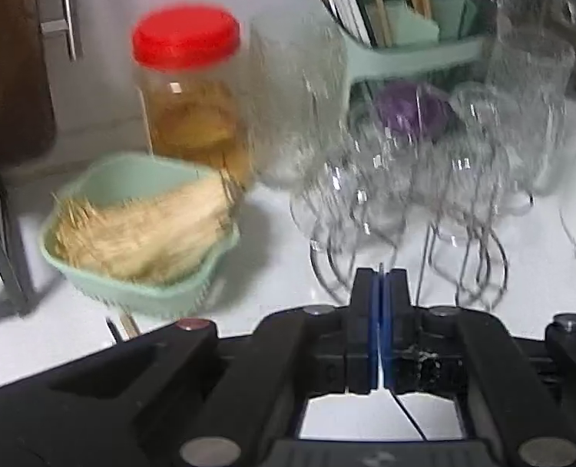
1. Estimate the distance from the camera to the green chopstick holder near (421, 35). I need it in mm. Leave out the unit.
499
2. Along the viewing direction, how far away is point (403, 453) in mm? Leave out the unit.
63
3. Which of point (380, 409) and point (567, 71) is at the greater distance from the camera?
point (567, 71)
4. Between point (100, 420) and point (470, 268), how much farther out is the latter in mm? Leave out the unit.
409
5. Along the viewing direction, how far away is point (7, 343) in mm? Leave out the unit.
406
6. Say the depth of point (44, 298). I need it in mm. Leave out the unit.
442
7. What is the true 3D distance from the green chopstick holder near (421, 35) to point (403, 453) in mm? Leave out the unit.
496
